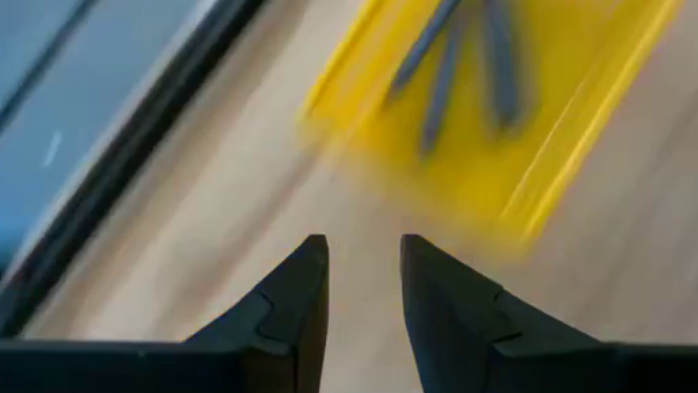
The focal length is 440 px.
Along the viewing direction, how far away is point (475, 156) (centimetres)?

23 centimeters

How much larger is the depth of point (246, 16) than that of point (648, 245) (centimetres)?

6 centimeters

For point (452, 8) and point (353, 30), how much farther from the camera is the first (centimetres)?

5 centimeters

